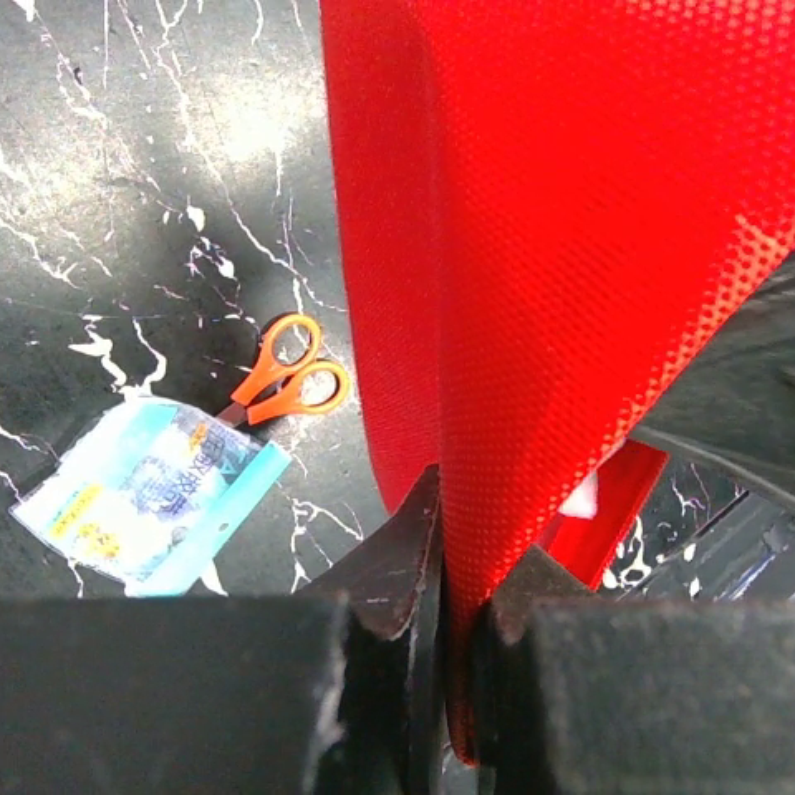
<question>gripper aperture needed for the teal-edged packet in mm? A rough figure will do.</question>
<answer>67mm</answer>
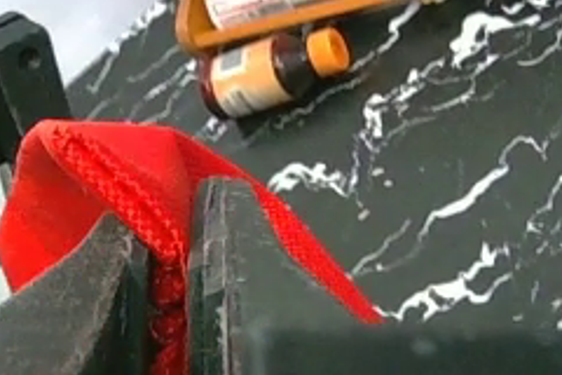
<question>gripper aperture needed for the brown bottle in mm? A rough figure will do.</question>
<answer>43mm</answer>
